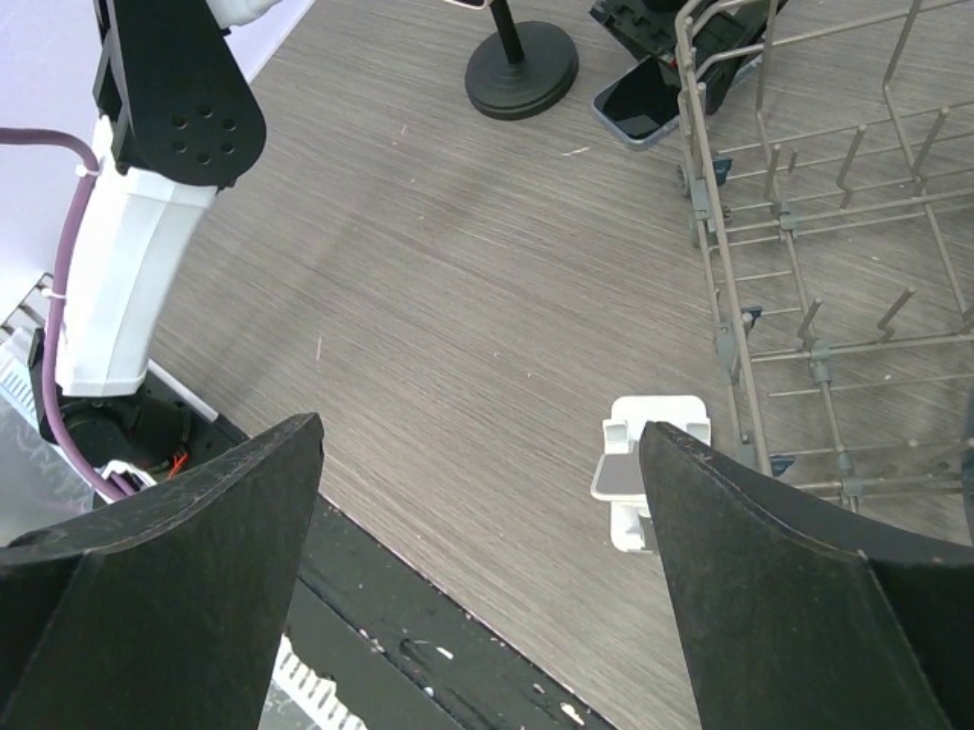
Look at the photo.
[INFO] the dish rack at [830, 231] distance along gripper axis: 280 millimeters.
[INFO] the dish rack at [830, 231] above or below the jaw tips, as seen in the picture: Above.
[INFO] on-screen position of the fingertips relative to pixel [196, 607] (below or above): Above.
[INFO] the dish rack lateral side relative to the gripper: Right.
